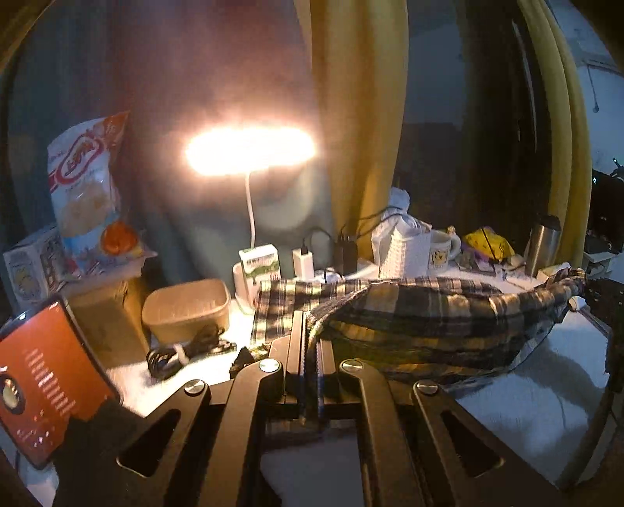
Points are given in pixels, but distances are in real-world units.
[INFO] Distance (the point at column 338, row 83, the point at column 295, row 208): 25.7 cm
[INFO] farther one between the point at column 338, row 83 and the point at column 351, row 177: The point at column 351, row 177
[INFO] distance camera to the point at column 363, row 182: 46.9 cm
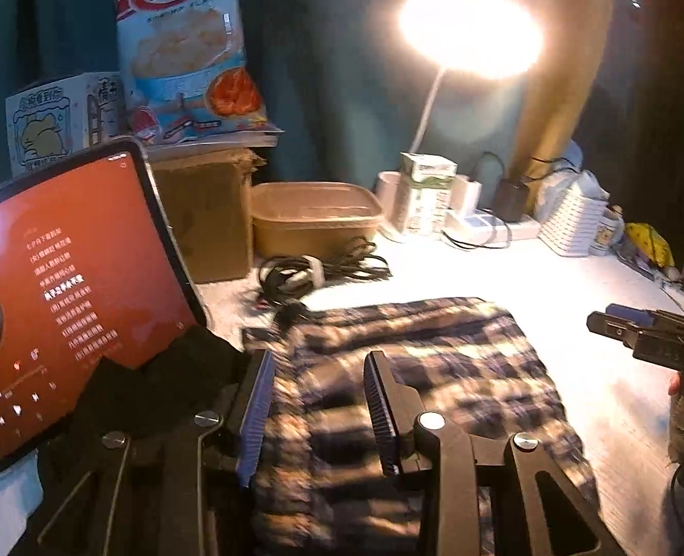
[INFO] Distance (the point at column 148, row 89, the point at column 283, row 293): 27.3 cm
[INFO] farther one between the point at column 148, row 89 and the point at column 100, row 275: The point at column 148, row 89
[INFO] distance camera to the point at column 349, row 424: 15.0 cm
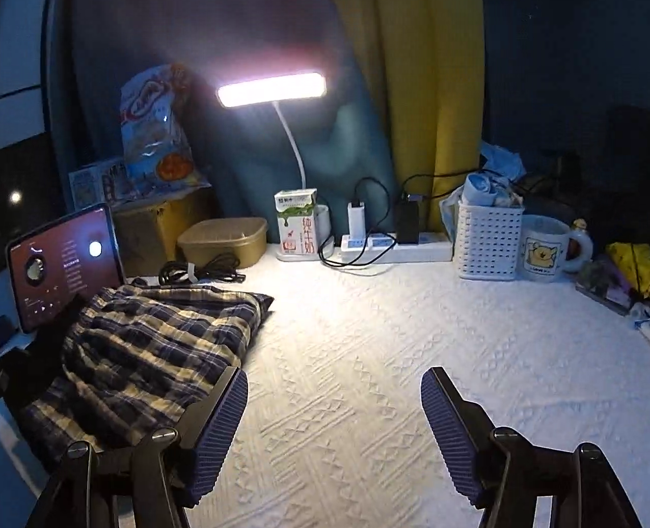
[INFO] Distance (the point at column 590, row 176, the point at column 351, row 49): 51.3 cm
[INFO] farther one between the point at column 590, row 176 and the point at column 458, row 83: The point at column 590, row 176
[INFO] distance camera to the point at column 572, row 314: 32.5 cm
